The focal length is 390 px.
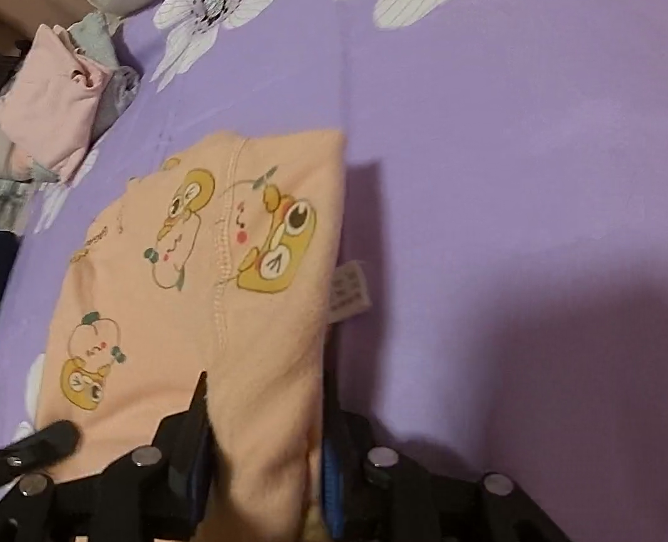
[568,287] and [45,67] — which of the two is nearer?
[568,287]

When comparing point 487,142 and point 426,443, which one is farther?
point 487,142

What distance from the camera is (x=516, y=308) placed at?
0.318ft

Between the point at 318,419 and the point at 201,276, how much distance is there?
2.58 inches

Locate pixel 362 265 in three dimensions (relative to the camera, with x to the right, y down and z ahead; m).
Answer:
(0.010, -0.002, 0.130)

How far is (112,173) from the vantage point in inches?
13.37

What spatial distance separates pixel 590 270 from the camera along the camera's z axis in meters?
0.089

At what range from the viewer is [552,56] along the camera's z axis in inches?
4.71

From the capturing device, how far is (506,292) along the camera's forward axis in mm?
101

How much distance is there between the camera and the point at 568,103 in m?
0.110

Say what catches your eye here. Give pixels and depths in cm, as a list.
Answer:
- purple flowered bed (553, 142): 10.9 cm
- peach baby garment (208, 279): 12.3 cm

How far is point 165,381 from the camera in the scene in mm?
125

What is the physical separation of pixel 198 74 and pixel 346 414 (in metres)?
0.332

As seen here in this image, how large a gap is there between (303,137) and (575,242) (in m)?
0.094

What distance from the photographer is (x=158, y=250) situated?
0.475ft

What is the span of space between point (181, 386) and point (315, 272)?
0.065 m

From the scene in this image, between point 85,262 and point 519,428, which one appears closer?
point 519,428

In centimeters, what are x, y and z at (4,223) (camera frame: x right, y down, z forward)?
(-78.2, -12.9, 67.1)
